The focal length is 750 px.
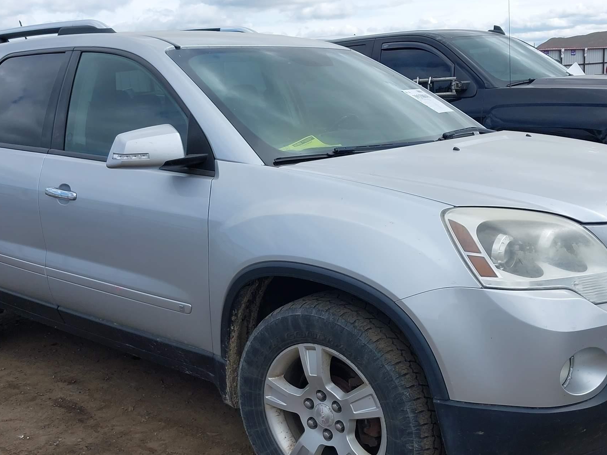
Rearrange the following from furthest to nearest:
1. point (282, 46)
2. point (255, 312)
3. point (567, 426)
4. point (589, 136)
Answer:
1. point (589, 136)
2. point (282, 46)
3. point (255, 312)
4. point (567, 426)

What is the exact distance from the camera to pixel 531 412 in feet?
7.35

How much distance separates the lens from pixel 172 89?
3.18 metres

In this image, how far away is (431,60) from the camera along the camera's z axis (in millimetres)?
7017

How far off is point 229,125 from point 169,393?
1.70 metres

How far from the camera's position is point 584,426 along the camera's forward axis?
7.48ft

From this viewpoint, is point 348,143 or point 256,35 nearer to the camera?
point 348,143

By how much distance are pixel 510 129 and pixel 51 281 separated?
4175mm

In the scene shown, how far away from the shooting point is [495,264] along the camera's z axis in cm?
228

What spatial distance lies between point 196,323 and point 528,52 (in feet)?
18.5

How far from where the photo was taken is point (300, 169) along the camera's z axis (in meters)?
2.79

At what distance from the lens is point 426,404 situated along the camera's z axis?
2.40 m

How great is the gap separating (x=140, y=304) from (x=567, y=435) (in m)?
1.84

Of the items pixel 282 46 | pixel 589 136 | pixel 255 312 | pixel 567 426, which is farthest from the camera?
pixel 589 136

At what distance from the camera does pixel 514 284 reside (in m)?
2.23

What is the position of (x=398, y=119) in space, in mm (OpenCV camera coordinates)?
(445, -507, 3545)

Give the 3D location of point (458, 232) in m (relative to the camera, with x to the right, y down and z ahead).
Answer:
(0.48, 0.02, 2.32)

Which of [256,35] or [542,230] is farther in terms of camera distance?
[256,35]

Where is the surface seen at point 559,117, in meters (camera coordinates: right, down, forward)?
(2.05, -0.88, 6.06)

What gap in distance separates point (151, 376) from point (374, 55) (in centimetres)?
427

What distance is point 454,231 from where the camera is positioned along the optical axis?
2326 millimetres

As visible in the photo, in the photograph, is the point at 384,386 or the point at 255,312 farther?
the point at 255,312

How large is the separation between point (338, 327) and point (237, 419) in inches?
54.8
